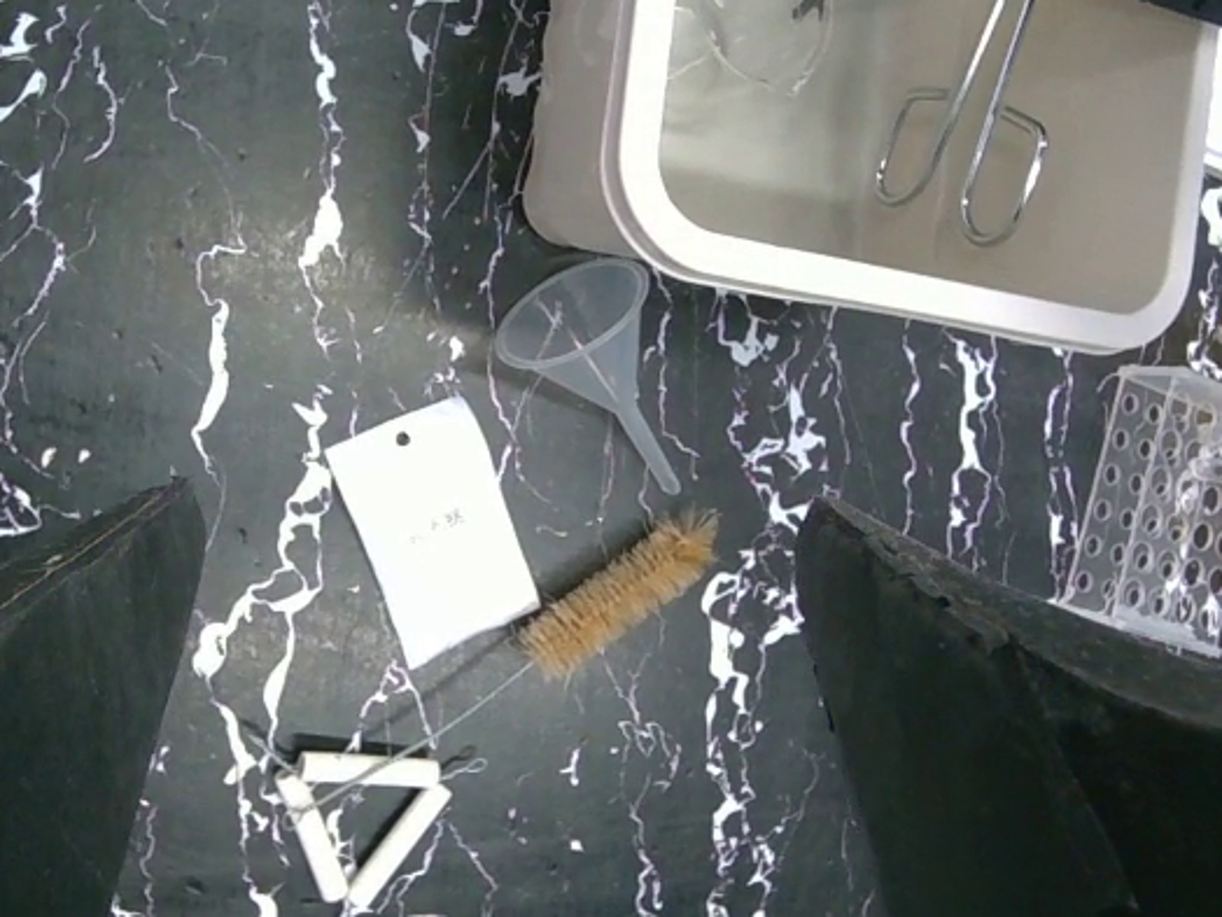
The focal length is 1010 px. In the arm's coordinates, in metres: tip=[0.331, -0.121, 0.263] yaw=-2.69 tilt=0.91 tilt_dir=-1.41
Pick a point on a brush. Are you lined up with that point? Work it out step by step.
Brush: at (658, 568)
Where the gripper would land if lowered vertically: (273, 421)
Gap right in the picture ≈ 0.154 m
Gap up in the picture ≈ -0.063 m
Picture right, in the arm's axes = (cos(yaw), sin(yaw)) = (cos(-2.69), sin(-2.69)) = (-0.900, -0.436)
Picture up, in the arm's axes = (-sin(yaw), cos(yaw)) = (0.436, -0.900)
Move = gap right * picture right + gap up * picture up = 0.154 * (-0.900, -0.436) + (-0.063) * (0.436, -0.900) = (-0.166, -0.010) m
Target = tip + move = (0.331, -0.121) + (-0.166, -0.010) = (0.165, -0.131) m
Length of the move = sqrt((-0.166)^2 + (-0.010)^2) = 0.166 m
Lined up (within 0.02 m)? 0.166 >= 0.02, so no
